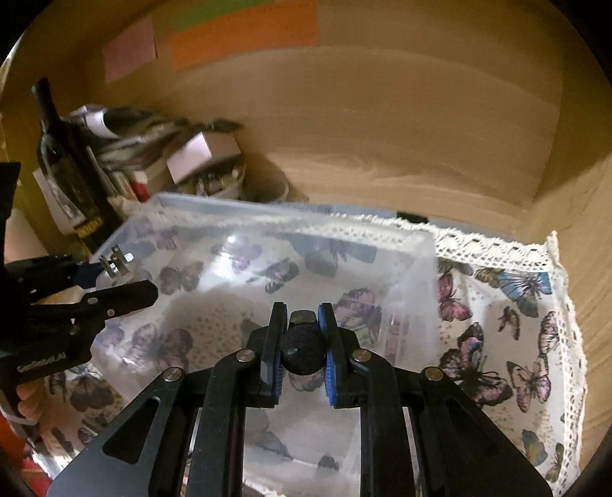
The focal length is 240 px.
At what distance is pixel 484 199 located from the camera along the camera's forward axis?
9.62 inches

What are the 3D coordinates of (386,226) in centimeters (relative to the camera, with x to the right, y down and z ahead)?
(6.0, -1.9, 15.5)

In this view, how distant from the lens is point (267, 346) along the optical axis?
0.09 m

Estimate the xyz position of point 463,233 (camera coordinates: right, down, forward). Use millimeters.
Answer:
(179, -23, 212)

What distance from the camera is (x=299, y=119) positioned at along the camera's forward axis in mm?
256

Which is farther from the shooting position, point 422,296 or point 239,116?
point 239,116

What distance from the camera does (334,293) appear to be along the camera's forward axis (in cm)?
20.4

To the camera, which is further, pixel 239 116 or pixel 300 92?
pixel 239 116

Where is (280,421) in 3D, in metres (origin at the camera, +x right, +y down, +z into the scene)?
(-0.013, 0.115, 0.133)

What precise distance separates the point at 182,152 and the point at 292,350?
0.26 meters

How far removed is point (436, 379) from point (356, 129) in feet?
0.87

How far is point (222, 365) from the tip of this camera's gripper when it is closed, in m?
0.06

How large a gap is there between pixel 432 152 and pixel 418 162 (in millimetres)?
23

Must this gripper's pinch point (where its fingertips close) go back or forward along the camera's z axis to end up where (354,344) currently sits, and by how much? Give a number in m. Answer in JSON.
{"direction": "back", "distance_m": 0.041}

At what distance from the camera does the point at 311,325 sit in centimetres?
10.4

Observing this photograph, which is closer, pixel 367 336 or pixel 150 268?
pixel 367 336

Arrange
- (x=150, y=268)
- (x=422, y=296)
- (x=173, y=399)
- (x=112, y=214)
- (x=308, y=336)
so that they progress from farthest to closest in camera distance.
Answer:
(x=112, y=214)
(x=150, y=268)
(x=422, y=296)
(x=308, y=336)
(x=173, y=399)

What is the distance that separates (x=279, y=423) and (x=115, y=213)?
33.6 centimetres

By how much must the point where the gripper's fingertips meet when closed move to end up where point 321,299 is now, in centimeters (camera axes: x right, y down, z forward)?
(1.8, 0.2, 7.2)

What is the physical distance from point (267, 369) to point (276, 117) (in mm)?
280

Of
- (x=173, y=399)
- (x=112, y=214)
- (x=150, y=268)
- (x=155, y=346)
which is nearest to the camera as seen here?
(x=173, y=399)

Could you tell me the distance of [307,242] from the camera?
0.25 m

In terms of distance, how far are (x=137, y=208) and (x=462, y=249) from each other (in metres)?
0.41

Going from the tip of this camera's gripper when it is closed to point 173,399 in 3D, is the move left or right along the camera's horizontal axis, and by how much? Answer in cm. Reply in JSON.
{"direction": "left", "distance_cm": 3.9}

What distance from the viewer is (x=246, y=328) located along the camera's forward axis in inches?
7.28

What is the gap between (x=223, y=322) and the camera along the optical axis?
0.19 metres

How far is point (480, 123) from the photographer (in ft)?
0.60
